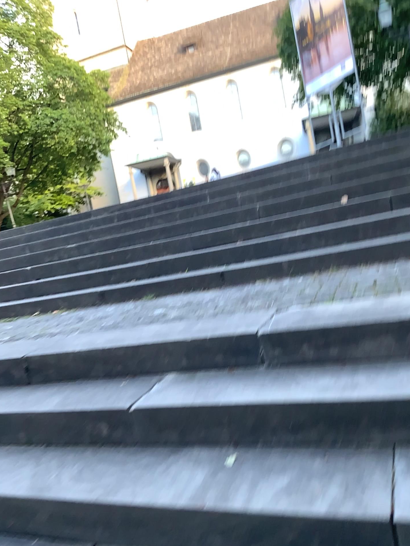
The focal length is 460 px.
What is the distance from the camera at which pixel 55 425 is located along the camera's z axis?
1791 mm

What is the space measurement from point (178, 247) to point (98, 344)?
2171 millimetres

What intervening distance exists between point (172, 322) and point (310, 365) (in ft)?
3.13

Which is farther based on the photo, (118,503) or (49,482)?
(49,482)

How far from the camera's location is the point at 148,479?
145 cm

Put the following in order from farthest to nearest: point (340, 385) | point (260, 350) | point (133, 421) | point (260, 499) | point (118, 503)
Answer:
point (260, 350) → point (133, 421) → point (340, 385) → point (118, 503) → point (260, 499)

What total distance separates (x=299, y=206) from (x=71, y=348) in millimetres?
2621

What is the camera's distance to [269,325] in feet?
6.15

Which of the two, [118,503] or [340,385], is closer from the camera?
[118,503]

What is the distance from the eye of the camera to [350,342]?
64.3 inches

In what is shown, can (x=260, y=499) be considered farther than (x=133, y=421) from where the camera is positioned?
No

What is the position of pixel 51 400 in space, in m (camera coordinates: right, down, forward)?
(-0.65, 0.54, 1.97)

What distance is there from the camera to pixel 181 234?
453cm

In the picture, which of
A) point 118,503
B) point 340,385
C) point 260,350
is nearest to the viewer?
point 118,503

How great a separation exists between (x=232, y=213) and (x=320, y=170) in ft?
3.44

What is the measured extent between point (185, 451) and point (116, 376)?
61cm

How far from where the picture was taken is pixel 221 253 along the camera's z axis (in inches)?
151

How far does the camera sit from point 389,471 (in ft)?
4.05

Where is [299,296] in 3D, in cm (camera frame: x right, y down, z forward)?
(54, 14, 263)

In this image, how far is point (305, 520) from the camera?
1128mm

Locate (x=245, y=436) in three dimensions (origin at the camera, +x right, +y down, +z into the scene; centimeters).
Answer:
(13, 52, 148)

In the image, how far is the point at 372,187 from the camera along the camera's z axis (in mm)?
4004

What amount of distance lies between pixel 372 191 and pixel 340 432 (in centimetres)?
300
